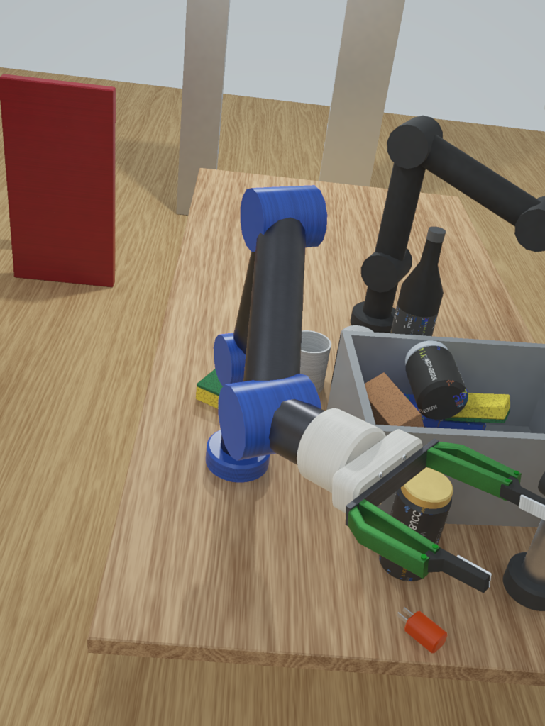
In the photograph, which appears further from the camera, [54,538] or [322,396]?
[54,538]

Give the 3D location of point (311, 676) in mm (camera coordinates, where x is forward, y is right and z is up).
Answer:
(1623, 83, -659)

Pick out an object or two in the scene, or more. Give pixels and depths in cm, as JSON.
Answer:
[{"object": "charger", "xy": [424, 630], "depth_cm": 96.2}, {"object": "sponge", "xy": [485, 408], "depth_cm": 118.7}]

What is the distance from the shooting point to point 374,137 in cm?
352.2

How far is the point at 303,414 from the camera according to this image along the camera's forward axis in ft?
2.41

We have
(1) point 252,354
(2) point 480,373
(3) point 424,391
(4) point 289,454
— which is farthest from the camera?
(2) point 480,373

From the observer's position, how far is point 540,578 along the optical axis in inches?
40.41

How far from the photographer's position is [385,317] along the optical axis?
158.9cm

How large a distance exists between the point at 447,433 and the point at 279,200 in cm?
40.2

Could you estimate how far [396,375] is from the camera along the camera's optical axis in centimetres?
130.6

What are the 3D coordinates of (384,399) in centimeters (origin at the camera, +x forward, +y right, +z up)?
(115.1, 16.6, -5.4)

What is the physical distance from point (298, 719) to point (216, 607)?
27.33 inches

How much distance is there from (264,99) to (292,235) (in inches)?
186.06

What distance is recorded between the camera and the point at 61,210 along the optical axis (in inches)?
107.36

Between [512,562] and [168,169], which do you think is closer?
[512,562]

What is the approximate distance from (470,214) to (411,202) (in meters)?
2.65

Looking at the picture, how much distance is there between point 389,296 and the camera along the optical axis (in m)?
1.56

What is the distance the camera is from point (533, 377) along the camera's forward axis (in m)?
1.33
